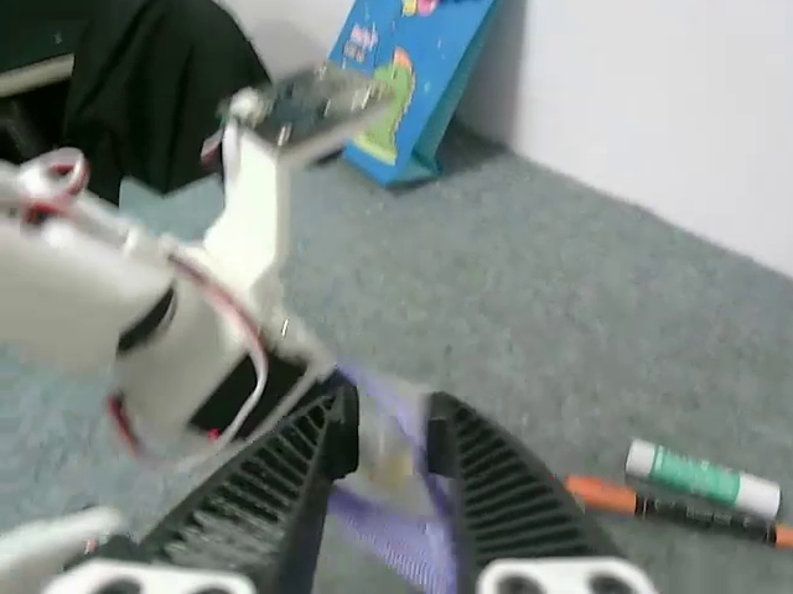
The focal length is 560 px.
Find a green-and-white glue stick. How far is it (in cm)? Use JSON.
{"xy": [750, 494], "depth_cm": 32.4}
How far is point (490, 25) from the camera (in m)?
0.55
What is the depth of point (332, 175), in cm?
64.6
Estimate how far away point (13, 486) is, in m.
0.38
